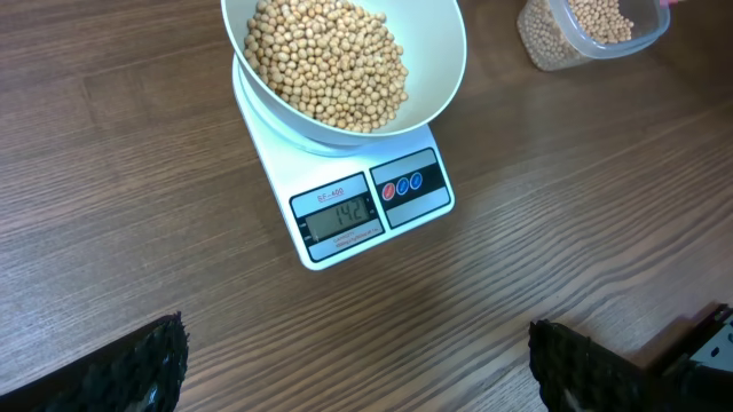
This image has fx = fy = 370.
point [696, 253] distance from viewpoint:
466 millimetres
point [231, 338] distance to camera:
277 millimetres
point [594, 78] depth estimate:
463 millimetres
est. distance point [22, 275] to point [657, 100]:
696 millimetres
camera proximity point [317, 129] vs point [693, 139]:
point [317, 129]
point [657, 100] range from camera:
496 millimetres
